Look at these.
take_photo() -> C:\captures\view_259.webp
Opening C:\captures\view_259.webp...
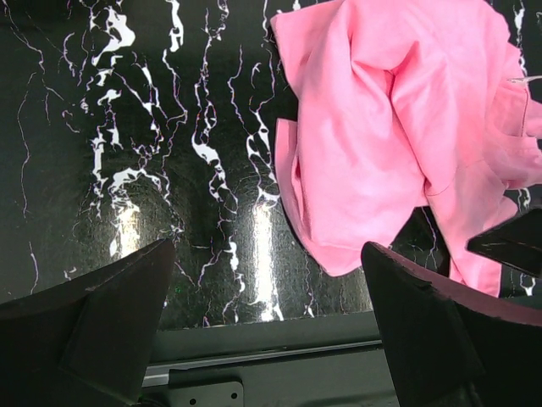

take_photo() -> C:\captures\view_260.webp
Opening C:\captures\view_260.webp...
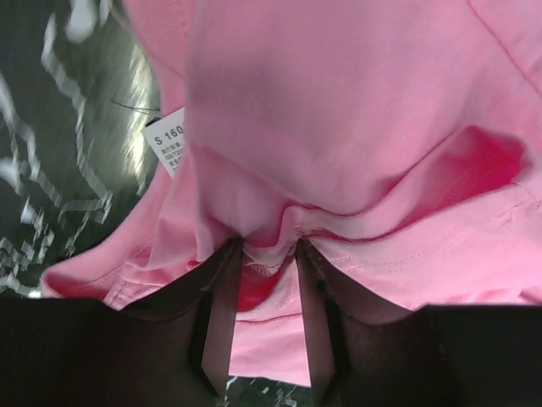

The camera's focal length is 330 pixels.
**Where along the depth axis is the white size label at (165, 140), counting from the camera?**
12.4 cm

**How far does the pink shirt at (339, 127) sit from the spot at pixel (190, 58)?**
5.6 cm

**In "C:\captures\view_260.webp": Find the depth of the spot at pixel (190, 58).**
10.8 cm

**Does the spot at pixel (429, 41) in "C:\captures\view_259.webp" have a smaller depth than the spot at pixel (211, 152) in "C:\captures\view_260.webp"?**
nope

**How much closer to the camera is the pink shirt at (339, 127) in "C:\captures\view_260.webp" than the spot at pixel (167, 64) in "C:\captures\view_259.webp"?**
20.4 cm

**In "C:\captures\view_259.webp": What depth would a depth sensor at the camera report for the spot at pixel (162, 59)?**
32.1 cm

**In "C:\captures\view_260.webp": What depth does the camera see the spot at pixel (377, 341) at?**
4.6 cm

